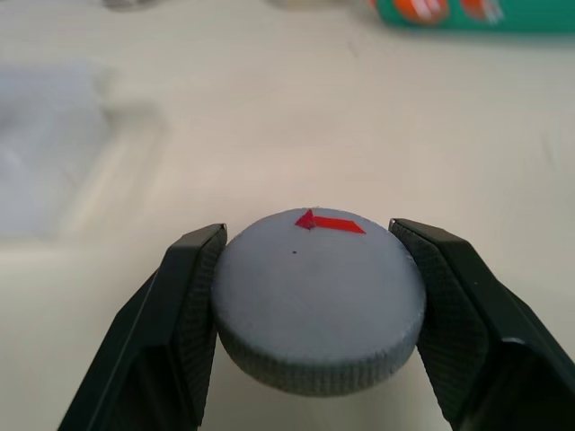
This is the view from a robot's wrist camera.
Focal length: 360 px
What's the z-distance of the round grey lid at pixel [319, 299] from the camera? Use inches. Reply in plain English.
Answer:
From the look of it, the round grey lid at pixel [319, 299] is 2.8 inches from the camera.
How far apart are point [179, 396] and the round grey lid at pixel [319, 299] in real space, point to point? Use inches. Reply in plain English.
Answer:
A string stretched from point [179, 396] to the round grey lid at pixel [319, 299] would measure 1.2 inches.
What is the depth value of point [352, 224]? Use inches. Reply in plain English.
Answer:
The distance between the lens and point [352, 224] is 3.4 inches.
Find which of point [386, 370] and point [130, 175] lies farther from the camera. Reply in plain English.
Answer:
Of point [386, 370] and point [130, 175], the more distant from the viewpoint is point [130, 175].
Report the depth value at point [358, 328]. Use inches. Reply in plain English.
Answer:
In this image, the depth of point [358, 328] is roughly 2.7 inches.
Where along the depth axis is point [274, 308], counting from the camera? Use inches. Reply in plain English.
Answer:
Point [274, 308] is at a depth of 2.8 inches.
